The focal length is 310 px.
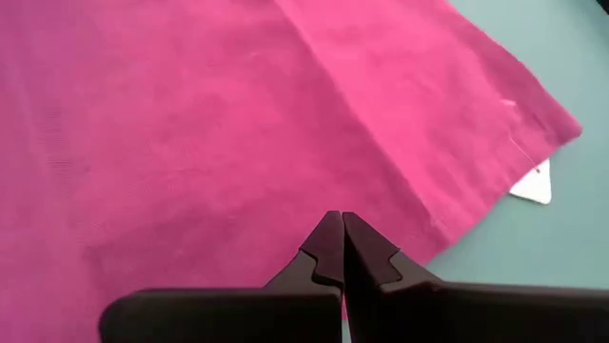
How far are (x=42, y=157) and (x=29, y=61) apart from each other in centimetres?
5.3

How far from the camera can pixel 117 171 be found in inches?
5.31

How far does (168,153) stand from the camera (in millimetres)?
144

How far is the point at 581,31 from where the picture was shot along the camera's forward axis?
240 mm

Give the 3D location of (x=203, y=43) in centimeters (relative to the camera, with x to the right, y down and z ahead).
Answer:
(-5.8, -7.2, 17.0)

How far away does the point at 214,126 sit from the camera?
0.155 metres

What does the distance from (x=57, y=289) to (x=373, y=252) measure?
116mm

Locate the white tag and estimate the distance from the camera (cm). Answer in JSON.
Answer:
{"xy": [533, 184], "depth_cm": 17.3}

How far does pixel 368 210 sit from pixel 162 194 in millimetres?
95

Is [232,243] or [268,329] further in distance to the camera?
[232,243]

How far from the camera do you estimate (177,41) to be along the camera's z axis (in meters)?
0.167

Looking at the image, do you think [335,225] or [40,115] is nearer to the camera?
[335,225]

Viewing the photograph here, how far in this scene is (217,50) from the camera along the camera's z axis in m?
0.171

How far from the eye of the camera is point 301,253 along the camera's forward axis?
73mm

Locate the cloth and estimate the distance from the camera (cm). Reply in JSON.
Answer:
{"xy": [191, 143], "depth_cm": 14.8}

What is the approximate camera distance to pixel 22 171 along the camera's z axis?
126 mm

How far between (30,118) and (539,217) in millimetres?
253

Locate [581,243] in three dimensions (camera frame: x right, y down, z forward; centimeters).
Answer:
(14.5, 3.7, 16.1)

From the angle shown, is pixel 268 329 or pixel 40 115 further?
pixel 40 115
